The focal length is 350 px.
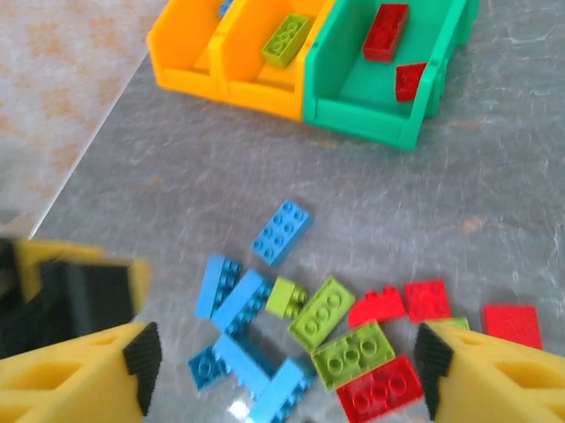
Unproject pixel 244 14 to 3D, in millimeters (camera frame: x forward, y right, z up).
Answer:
(398, -48, 226)

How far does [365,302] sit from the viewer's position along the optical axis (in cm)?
28.5

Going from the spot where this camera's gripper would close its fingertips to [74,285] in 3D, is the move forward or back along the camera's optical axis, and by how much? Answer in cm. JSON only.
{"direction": "forward", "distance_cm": 9.7}

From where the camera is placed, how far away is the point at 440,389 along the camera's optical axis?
81mm

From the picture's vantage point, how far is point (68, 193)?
1.727 ft

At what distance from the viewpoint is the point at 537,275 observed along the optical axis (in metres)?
0.27

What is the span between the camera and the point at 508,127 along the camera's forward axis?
0.32m

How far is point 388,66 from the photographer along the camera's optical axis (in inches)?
15.08

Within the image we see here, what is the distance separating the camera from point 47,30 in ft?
1.70

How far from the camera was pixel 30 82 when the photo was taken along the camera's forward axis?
0.52m

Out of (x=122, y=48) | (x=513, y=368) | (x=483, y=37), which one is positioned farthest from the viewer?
(x=122, y=48)

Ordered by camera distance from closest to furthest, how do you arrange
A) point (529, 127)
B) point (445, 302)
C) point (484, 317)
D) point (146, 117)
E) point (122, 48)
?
point (484, 317)
point (445, 302)
point (529, 127)
point (146, 117)
point (122, 48)

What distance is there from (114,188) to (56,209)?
11.7cm

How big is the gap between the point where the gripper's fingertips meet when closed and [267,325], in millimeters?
262

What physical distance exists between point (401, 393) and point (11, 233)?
63.9 centimetres

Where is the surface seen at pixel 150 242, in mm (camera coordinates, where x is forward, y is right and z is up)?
(432, -170, -43)

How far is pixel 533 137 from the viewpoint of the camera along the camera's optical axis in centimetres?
30.8

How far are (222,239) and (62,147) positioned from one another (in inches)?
15.60

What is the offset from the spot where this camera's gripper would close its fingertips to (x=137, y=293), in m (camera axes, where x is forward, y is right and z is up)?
(0.127, -0.096, -0.019)

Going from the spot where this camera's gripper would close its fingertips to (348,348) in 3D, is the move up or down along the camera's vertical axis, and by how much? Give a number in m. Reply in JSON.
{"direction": "down", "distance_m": 0.082}

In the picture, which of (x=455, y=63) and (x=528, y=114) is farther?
(x=455, y=63)

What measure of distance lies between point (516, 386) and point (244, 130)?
40.8cm

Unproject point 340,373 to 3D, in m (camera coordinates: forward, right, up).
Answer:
(0.287, 0.045, -0.138)

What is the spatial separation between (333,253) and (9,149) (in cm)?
52.9

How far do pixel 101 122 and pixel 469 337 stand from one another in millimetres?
609

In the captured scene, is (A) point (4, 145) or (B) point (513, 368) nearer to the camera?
(B) point (513, 368)

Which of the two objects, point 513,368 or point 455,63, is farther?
point 455,63
